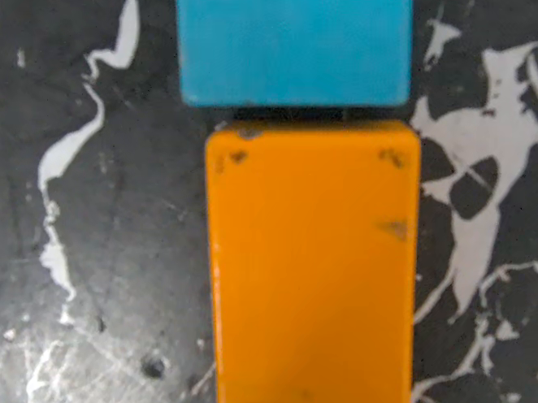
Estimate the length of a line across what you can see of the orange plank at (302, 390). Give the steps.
True span ≈ 2.5 cm
Opposite edges: (218, 390), (409, 390)
Span in the image = 409 - 218 = 191 px
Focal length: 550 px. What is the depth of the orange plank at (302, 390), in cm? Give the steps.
Distance from the camera = focal length × true span / span in the image = 550 × 2.5 / 191 = 7.2 cm
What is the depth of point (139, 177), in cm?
8.6
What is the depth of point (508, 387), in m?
0.094
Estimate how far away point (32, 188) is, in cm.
8.7
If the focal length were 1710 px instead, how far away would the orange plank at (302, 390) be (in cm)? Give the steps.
Distance from the camera = focal length × true span / span in the image = 1710 × 2.5 / 191 = 22.4 cm
